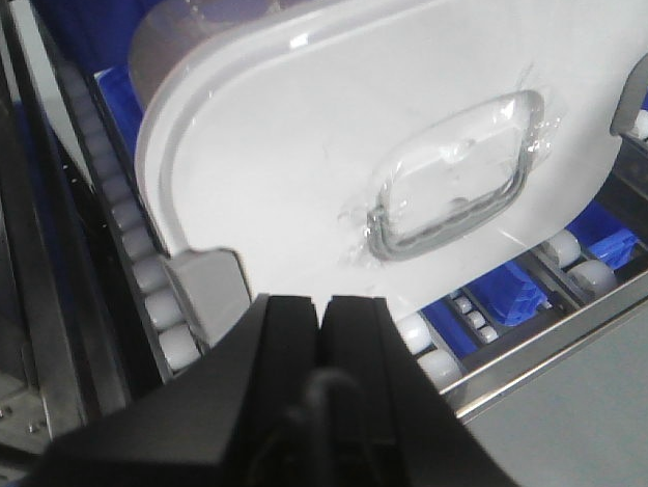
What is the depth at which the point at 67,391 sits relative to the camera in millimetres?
320

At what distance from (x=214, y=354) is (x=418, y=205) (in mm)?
212

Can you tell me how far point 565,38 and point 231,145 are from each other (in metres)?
0.19

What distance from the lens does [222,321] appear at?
0.24 m

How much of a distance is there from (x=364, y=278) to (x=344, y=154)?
91 mm

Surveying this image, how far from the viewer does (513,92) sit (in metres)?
0.27

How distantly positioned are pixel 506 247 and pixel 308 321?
1.023 feet

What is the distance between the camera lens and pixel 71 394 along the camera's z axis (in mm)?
320

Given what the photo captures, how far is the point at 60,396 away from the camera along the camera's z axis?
1.044ft

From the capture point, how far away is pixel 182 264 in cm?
21.4

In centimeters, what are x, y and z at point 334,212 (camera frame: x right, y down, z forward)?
(0.5, -1.5, 24.7)

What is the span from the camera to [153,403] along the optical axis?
2.78 inches

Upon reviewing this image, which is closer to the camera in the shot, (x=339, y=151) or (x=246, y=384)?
(x=246, y=384)

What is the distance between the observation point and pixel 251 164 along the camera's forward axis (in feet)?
0.68

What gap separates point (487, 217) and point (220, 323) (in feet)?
0.61

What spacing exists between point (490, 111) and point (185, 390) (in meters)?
0.24

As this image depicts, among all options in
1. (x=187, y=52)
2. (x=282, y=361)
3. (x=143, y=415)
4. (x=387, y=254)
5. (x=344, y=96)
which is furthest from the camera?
(x=387, y=254)

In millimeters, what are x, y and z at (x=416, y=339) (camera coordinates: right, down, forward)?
(63, 66, 359)

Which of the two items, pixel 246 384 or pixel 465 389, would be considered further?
pixel 465 389

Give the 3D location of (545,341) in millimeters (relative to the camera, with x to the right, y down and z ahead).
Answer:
(151, 66, 358)

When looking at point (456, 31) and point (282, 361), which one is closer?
point (282, 361)

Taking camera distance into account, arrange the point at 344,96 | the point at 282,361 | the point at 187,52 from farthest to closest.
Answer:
1. the point at 344,96
2. the point at 187,52
3. the point at 282,361

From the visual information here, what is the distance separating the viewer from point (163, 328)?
1.201ft
